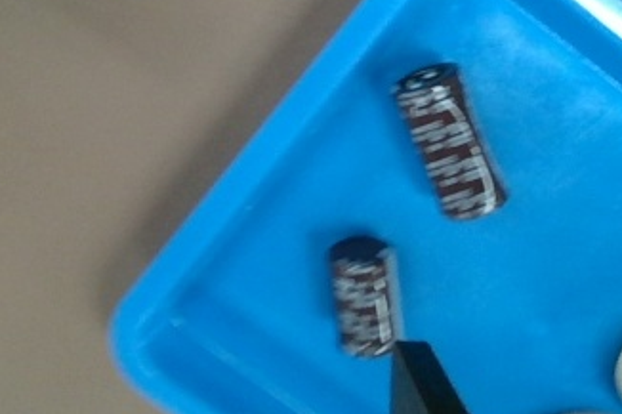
> From this photo, how wide is the electrolytic capacitor seen at column 432, row 102?
about 2.3cm
> Could you tell me how long the electrolytic capacitor seen at column 432, row 102 is in the real world?
about 6.5cm
